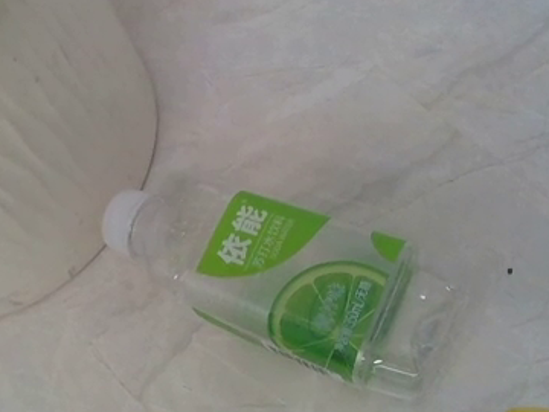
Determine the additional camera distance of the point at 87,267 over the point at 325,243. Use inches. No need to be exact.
About 3in.
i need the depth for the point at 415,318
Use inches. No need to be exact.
That's 9in.
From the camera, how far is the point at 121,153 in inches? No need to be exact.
12in or so.
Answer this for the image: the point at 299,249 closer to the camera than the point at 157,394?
Yes
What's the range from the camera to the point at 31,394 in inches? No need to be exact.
It's roughly 12in from the lens.
